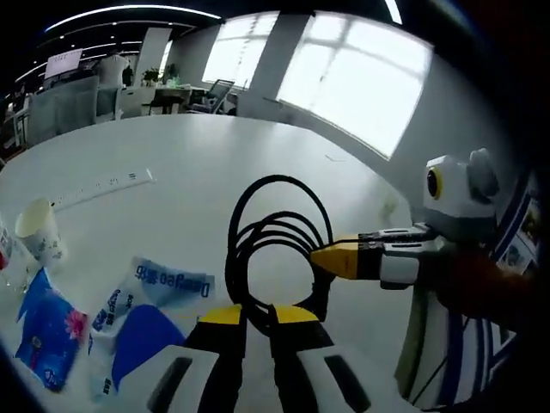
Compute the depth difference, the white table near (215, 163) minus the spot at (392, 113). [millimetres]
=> -799 millimetres
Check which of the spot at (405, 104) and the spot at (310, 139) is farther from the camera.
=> The spot at (405, 104)
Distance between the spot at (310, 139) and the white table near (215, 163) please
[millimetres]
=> 654 millimetres
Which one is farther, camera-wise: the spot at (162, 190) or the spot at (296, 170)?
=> The spot at (296, 170)
